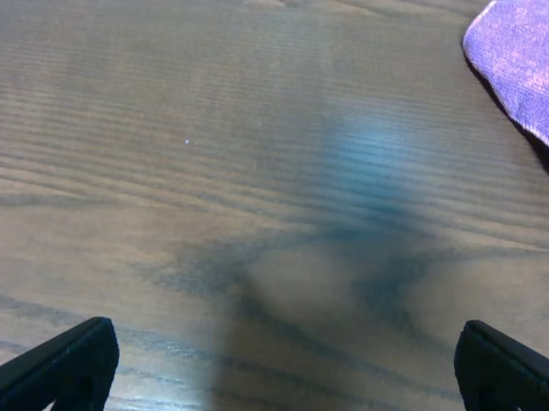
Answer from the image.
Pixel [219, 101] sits 251 millimetres from the camera.
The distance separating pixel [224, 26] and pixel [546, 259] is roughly 263 millimetres.
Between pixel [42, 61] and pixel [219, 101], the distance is 133 millimetres.
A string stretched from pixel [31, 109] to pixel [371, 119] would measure 226 millimetres.
